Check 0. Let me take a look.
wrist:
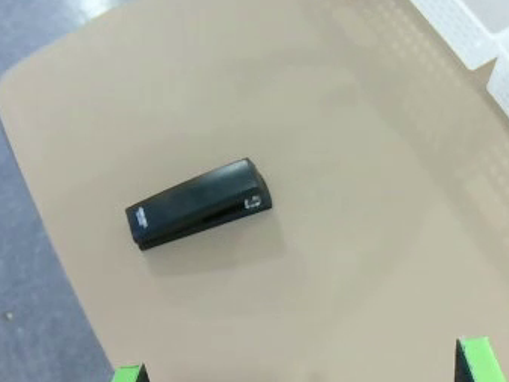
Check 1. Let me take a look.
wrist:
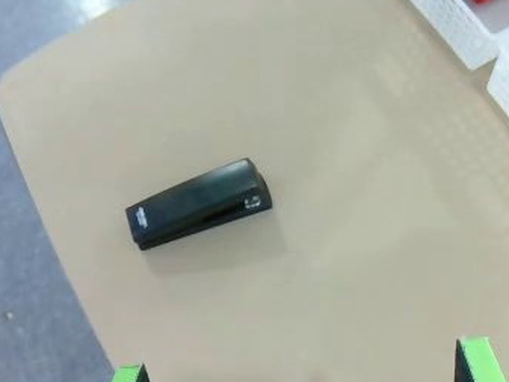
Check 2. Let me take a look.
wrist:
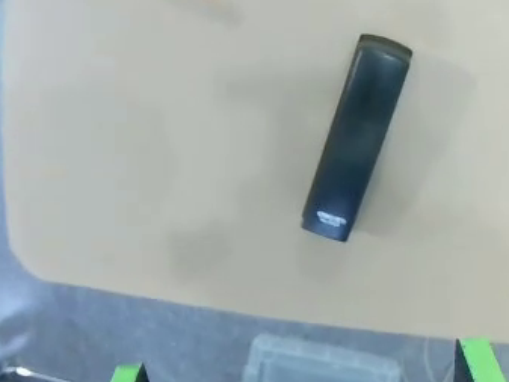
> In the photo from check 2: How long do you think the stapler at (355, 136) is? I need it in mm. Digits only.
117
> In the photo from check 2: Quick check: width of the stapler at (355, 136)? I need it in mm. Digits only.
29
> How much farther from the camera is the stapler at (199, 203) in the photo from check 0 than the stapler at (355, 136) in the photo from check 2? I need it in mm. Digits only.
143
